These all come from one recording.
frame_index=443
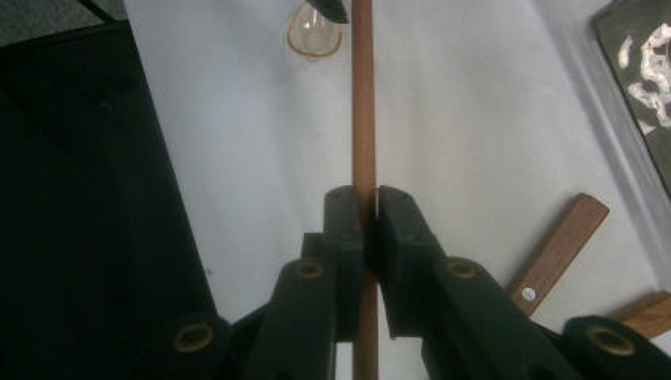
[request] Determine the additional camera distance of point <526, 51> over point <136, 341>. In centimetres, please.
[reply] approx. 3 cm
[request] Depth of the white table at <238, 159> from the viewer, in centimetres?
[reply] approx. 17 cm
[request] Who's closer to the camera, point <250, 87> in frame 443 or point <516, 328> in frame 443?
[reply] point <516, 328> in frame 443
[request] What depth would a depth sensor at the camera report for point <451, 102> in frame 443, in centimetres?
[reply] approx. 18 cm
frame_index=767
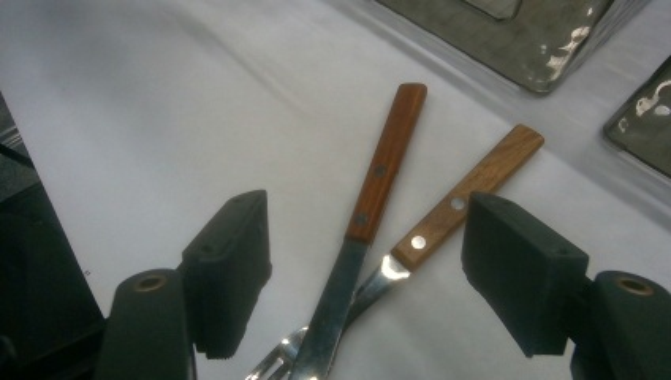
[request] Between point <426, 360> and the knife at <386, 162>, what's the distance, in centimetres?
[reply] approx. 9 cm
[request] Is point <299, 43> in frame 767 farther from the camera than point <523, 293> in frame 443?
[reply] yes
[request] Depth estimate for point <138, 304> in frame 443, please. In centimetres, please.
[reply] approx. 17 cm
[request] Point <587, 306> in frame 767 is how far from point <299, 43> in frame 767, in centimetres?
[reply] approx. 22 cm
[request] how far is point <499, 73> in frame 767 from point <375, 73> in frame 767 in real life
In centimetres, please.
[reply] approx. 7 cm
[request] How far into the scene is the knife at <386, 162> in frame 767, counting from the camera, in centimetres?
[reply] approx. 17 cm
